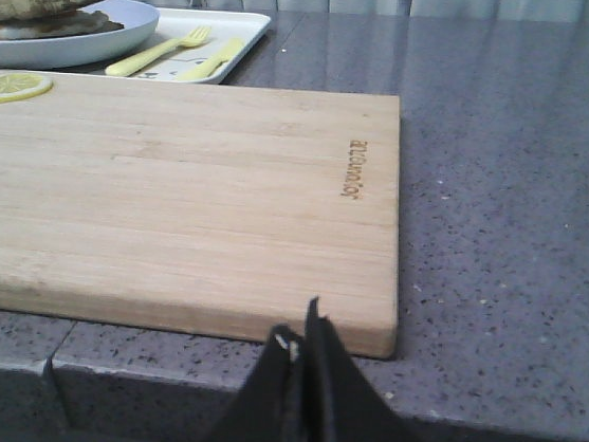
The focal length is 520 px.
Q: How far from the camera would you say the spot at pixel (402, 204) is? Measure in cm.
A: around 28.5 cm
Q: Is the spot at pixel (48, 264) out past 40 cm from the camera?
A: no
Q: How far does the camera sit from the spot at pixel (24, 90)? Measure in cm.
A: around 37.3 cm
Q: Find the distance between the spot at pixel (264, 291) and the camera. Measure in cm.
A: around 19.9 cm
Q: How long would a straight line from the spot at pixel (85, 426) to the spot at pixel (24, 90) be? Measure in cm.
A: around 26.7 cm
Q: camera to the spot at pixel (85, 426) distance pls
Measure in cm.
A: around 20.2 cm
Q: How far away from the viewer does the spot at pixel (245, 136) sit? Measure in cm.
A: around 31.9 cm
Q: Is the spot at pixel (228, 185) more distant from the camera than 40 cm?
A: no
